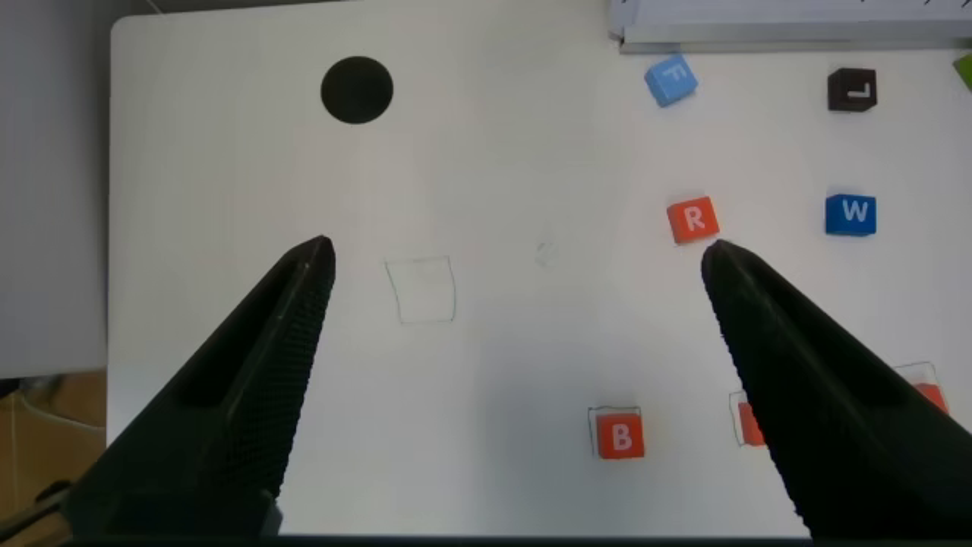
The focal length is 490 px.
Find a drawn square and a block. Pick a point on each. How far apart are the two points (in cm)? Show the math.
Drawn square: at (422, 283), depth ≈ 37.7 cm
Block: at (852, 210), depth ≈ 37.5 cm
Offset across the image ≈ 33.6 cm
Depth offset = 37.7 − 37.5 = 0.2 cm
Distance = √(offset across the image² + depth offset²) = √(33.6² + 0.2²) = 33.6 cm
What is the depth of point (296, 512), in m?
0.353
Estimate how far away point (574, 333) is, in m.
0.374
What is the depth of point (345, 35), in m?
0.403
